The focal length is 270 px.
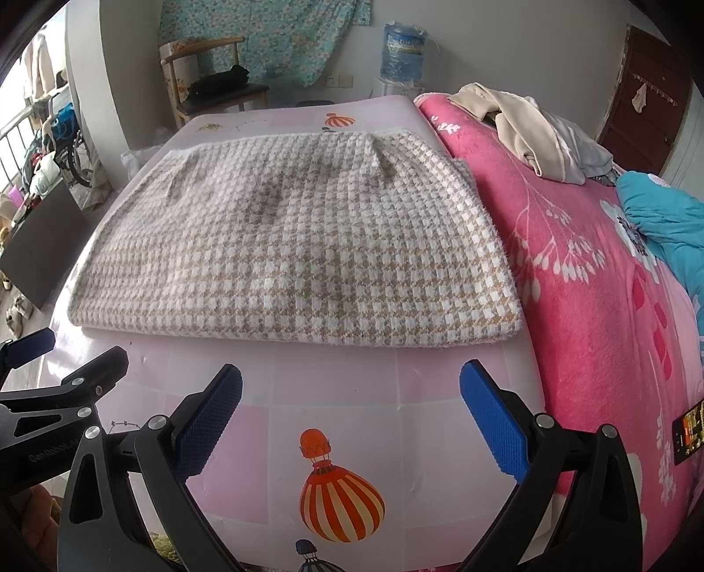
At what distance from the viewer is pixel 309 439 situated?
17.4cm

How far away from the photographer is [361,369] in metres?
0.204

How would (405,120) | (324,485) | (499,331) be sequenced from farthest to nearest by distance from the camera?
(405,120)
(499,331)
(324,485)

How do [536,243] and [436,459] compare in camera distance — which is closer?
[436,459]

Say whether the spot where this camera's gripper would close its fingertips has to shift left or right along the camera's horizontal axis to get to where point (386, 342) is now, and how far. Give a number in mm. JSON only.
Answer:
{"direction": "right", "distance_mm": 27}

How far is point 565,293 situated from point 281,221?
28.8cm

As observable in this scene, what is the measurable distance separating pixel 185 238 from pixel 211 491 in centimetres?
21.5

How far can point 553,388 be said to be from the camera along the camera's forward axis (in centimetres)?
18.5

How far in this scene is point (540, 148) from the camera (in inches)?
13.86

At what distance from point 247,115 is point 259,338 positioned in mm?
584

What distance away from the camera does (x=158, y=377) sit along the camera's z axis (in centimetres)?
18.6

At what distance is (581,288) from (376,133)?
314 mm

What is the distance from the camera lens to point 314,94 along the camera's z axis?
1.408 m

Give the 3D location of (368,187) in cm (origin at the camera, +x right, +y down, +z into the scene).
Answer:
(2.0, -10.5, 26.3)

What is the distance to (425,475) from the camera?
15.9 centimetres

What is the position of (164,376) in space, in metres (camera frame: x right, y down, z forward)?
(-0.161, 0.074, 0.187)

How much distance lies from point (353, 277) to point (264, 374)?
0.103 meters

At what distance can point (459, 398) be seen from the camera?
19.1 cm

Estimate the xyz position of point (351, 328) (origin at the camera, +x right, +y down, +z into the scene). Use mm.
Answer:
(2, 27, 192)

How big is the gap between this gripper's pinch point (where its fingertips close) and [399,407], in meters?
0.087

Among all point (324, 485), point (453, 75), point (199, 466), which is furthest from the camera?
point (453, 75)

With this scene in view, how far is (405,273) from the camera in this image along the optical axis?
213 mm

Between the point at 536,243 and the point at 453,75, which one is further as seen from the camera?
the point at 453,75

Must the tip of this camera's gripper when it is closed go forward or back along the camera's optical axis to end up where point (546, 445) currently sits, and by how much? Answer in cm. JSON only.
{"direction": "back", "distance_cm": 8.0}

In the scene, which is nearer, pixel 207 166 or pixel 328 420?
pixel 328 420

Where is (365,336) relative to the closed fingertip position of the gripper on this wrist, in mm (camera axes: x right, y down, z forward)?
(11, -3, 63)

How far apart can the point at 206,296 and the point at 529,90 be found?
7.917ft
